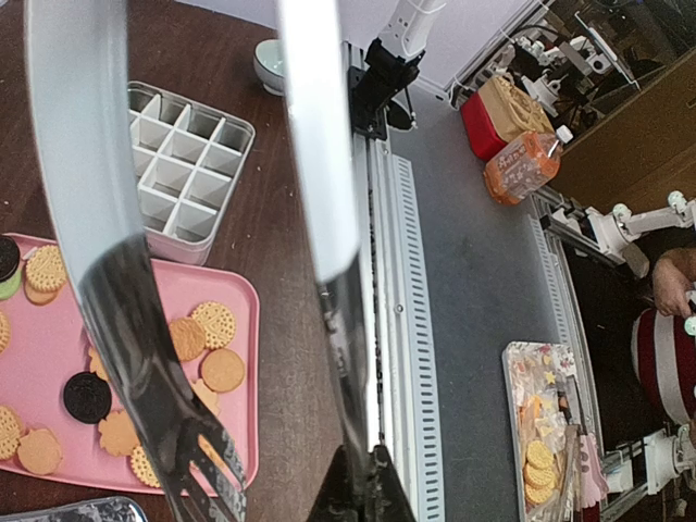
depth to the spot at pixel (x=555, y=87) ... 113 cm.
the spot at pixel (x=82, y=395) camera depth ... 24 cm.
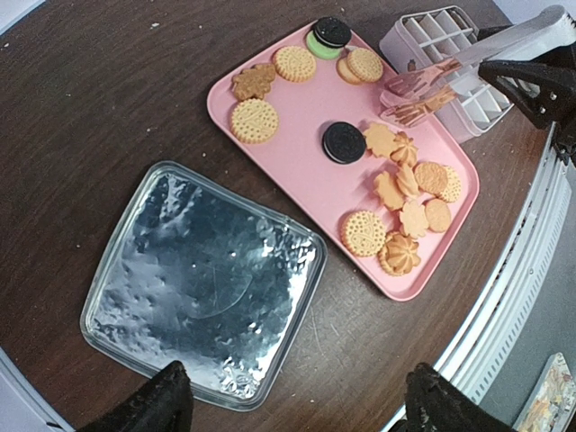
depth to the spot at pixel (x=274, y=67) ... 30 cm.
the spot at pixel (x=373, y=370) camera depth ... 30 cm.
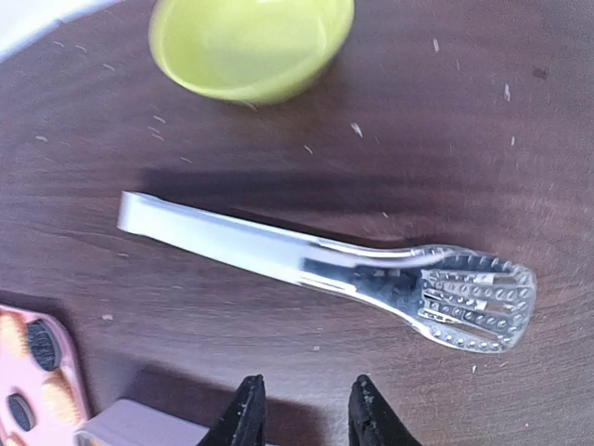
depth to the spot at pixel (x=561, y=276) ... 17 cm.
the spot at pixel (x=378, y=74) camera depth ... 19 cm.
